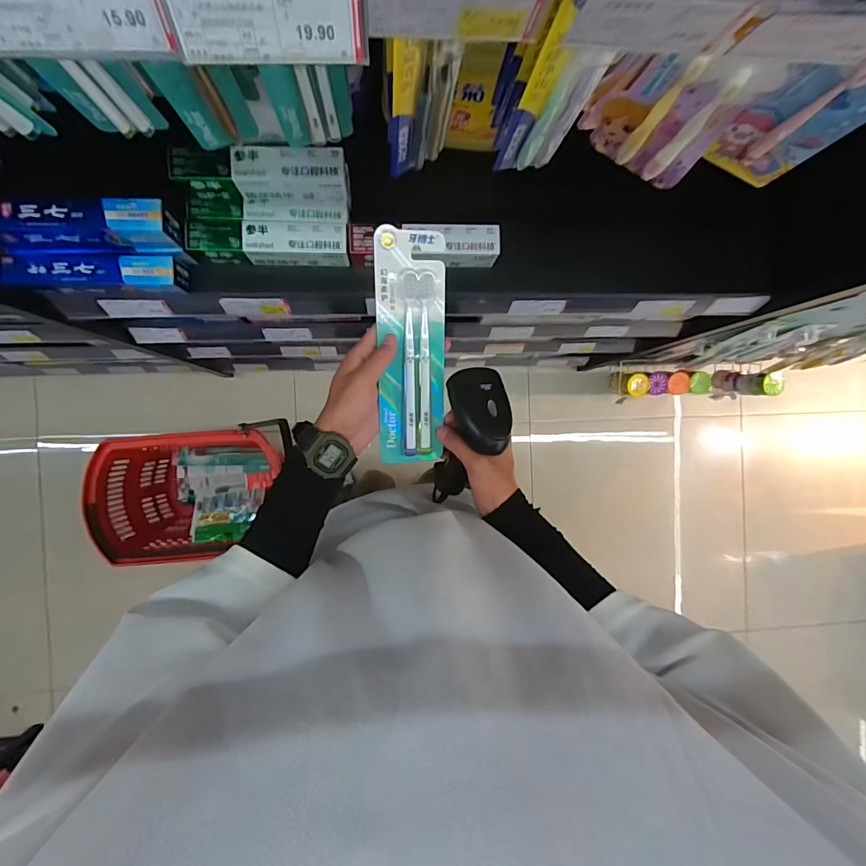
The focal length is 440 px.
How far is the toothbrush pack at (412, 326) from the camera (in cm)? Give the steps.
Edges: (410, 230), (409, 463)
Physical size ≈ 23.8 cm
Size in pixels = √((410 - 409)² + (463 - 230)²) = 233 px
Depth = focal length × physical size / size in pixels = 440 × 23.8 / 233 = 44.9 cm
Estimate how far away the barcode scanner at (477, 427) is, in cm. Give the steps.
Edges: (475, 367), (455, 496)
Physical size ≈ 15.3 cm
Size in pixels = √((475 - 455)² + (496 - 367)²) = 131 px
Depth = focal length × physical size / size in pixels = 440 × 15.3 / 131 = 51.4 cm
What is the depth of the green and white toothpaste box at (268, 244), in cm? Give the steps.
Edges: (186, 243), (348, 244)
Physical size ≈ 24.0 cm
Size in pixels = √((348 - 186)² + (244 - 243)²) = 162 px
Depth = focal length × physical size / size in pixels = 440 × 24.0 / 162 = 65.2 cm
